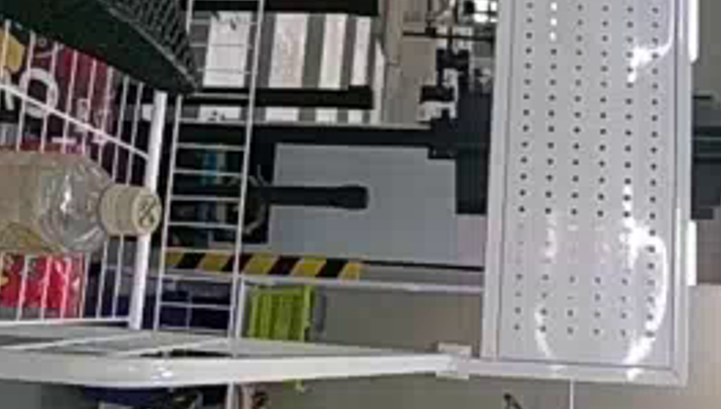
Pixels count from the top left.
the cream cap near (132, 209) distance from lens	0.37 m
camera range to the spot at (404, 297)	2.20 m
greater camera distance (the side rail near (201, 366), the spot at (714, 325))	the spot at (714, 325)
